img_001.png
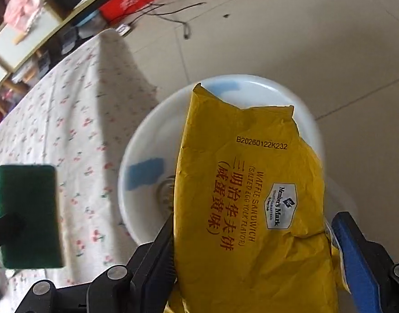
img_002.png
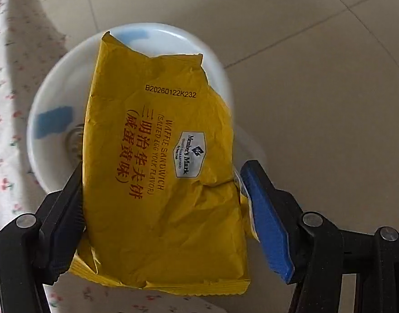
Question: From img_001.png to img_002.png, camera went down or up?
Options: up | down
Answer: down

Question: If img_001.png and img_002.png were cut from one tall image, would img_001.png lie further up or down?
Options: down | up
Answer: up

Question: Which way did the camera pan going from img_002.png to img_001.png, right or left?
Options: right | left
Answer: left

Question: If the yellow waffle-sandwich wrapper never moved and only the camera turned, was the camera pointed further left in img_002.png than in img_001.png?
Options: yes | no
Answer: no

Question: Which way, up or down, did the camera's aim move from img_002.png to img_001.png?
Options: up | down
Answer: up

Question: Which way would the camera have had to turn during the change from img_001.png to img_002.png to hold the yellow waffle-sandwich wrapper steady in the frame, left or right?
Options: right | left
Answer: left

